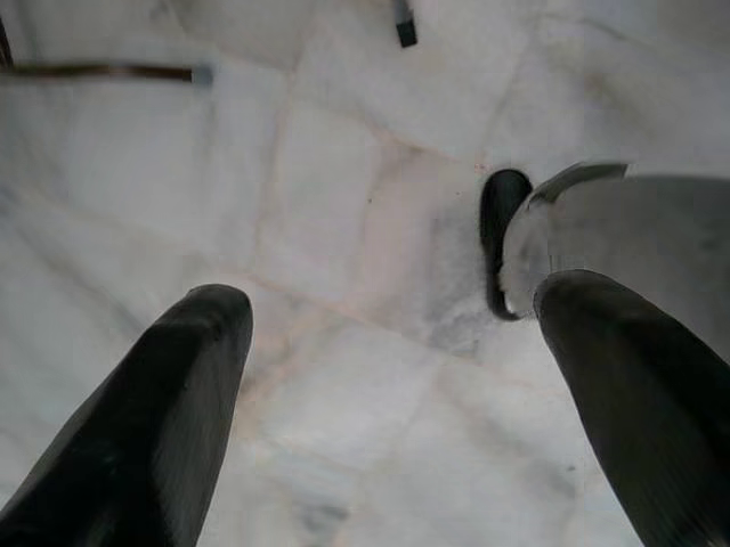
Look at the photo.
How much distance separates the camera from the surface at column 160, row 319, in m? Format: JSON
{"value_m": 0.080}
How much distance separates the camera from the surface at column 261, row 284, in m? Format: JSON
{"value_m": 0.670}
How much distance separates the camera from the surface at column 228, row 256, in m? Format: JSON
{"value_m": 0.673}
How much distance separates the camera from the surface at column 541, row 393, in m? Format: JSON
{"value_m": 0.631}
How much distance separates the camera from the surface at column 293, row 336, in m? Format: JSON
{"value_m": 0.679}
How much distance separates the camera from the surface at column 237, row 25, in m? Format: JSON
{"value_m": 0.614}
